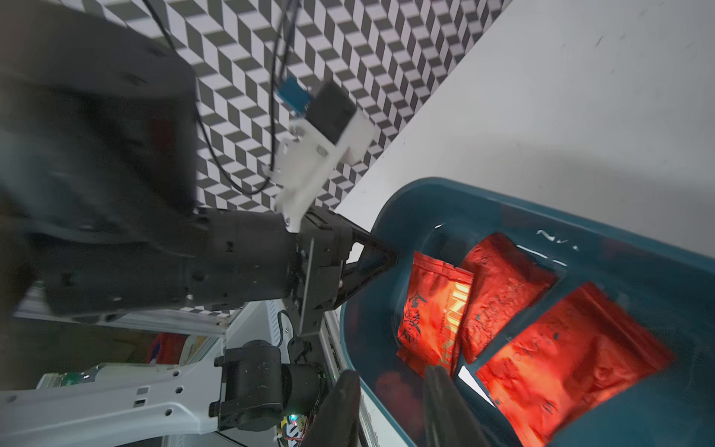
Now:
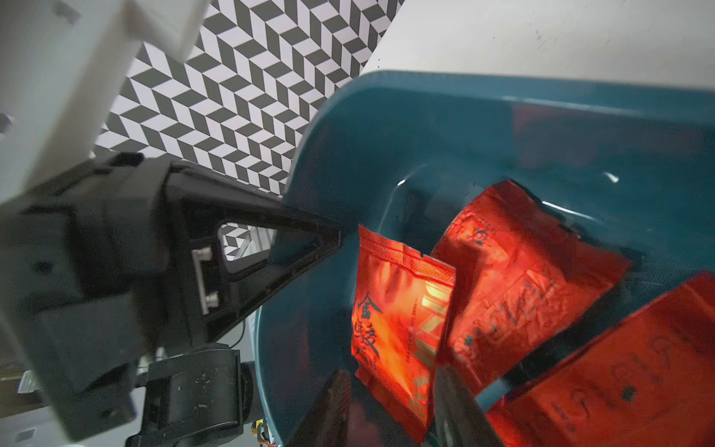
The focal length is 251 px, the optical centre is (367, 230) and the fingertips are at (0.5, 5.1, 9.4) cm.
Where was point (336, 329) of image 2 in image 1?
[382, 324]
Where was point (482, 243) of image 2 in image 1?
[485, 264]
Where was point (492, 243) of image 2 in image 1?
[490, 263]
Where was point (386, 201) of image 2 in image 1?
[424, 238]
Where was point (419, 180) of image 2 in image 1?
[445, 228]
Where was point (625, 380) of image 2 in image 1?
[554, 330]
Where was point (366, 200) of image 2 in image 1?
[414, 236]
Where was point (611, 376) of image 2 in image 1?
[548, 328]
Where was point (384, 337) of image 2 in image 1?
[425, 318]
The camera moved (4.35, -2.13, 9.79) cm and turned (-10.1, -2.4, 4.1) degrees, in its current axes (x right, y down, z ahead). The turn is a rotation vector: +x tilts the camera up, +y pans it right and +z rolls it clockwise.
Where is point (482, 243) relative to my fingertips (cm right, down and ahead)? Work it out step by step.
Match in image 1: (485, 264)
Lens distortion: small, but non-square pixels can throw off triangulation
Depth ≈ 10.9 cm
Right of the camera = (x − centre x) × depth / focal length = (482 − 367) × 10.9 / 251 = 5.0 cm
Down from the camera = (y − centre y) × depth / focal length = (243 − 230) × 10.9 / 251 = 0.6 cm
From the fingertips = (right, down, depth) − fingertips = (5.0, 0.6, 10.9) − (0.5, 5.1, 9.4) = (4.5, -4.5, 1.5) cm
If I closed now, would that point be between the fingertips? no
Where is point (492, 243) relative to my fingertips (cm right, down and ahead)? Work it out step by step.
Match in image 1: (490, 263)
Lens distortion: small, but non-square pixels can throw off triangulation
Depth ≈ 10.6 cm
Right of the camera = (x − centre x) × depth / focal length = (492 − 367) × 10.6 / 251 = 5.3 cm
Down from the camera = (y − centre y) × depth / focal length = (243 − 230) × 10.6 / 251 = 0.5 cm
From the fingertips = (right, down, depth) − fingertips = (5.3, 0.5, 10.6) − (0.5, 5.1, 9.4) = (4.8, -4.6, 1.2) cm
If I closed now, would that point be between the fingertips? no
